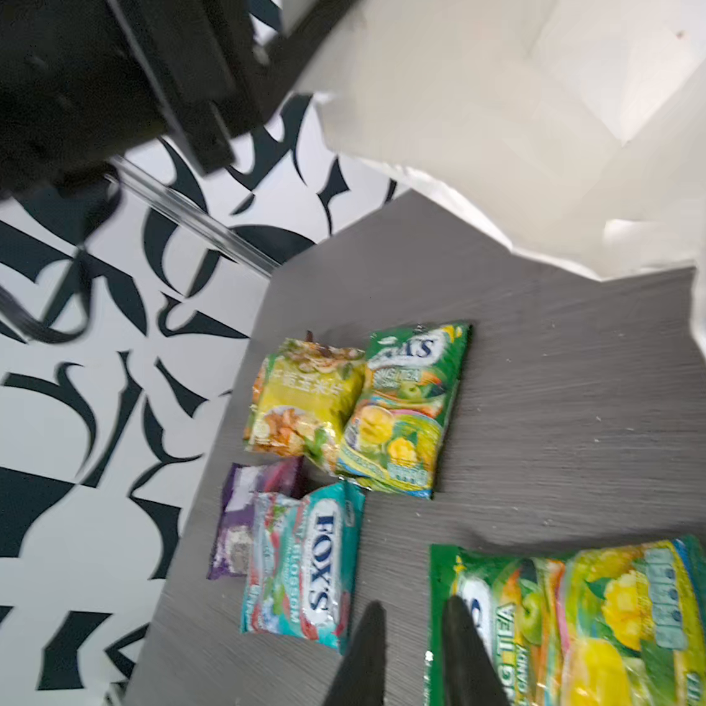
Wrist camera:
To make the purple packet at pixel (x=278, y=477)'s bounding box enclose the snack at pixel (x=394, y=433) as well, do you extend it on the left or right side? Answer: right
A person stands across from the camera looking straight at it. To that person, is the snack on the right or left side of the green packet at pixel (x=601, y=628)? Answer: right
Suppose a depth sensor read the green packet at pixel (x=601, y=628) as exactly as far away as the purple packet at pixel (x=278, y=477), and the reading for the purple packet at pixel (x=278, y=477) was accurate. Was the reading for the green packet at pixel (x=601, y=628) too low or too high? Answer: too high
From the camera's view, which side of the green packet at pixel (x=601, y=628) faces away from the purple packet at pixel (x=278, y=477), right or left, so a sideways reach there won't hit the purple packet at pixel (x=278, y=477)? Answer: right
To get the green packet at pixel (x=601, y=628) sharp after focusing on the snack, would the focus have to move closer in? Answer: yes
